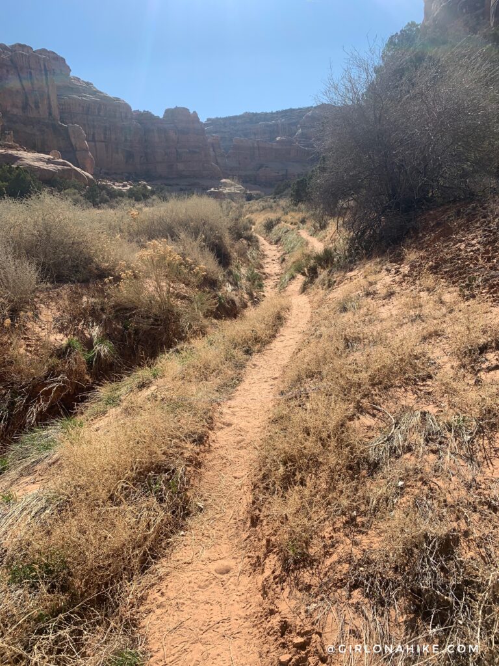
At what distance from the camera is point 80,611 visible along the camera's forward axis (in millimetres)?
2131

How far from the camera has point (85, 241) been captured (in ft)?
24.0

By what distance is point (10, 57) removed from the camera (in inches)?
1644

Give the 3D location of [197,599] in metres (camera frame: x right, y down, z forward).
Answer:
(-0.38, 1.93, 2.31)

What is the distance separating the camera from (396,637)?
5.56ft

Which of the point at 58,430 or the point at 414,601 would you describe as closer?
the point at 414,601

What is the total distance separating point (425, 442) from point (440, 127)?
8.23 meters

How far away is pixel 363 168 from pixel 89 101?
196 feet

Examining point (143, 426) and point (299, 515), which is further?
point (143, 426)

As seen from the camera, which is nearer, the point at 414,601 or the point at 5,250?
the point at 414,601

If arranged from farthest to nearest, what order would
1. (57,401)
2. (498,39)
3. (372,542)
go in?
1. (498,39)
2. (57,401)
3. (372,542)

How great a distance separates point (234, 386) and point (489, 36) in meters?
21.3

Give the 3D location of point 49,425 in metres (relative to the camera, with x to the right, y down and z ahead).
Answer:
(-2.98, 1.38, 4.74)

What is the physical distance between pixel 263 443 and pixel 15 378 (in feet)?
13.2

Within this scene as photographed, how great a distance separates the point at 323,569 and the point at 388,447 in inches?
42.2

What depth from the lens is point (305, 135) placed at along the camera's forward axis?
6881 cm

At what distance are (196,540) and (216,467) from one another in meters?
0.81

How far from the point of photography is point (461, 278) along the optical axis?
5031 mm

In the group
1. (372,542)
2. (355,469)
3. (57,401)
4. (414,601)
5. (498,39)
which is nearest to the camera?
(414,601)

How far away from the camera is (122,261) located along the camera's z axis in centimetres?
743

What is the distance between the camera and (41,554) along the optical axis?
2254 millimetres

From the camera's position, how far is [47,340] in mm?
5402

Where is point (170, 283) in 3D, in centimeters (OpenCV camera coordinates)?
(-183, -115, 738)
